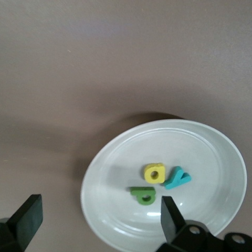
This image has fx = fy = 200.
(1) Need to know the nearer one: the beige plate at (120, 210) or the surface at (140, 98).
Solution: the surface at (140, 98)
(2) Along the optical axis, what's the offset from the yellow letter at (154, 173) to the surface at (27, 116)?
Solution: about -0.03 m
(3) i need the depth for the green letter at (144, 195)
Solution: about 0.26 m
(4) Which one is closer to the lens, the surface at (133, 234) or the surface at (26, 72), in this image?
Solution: the surface at (26, 72)
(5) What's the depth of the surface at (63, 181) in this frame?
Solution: about 0.25 m
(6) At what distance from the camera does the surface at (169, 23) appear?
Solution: about 0.20 m
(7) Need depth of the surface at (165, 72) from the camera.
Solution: about 0.22 m
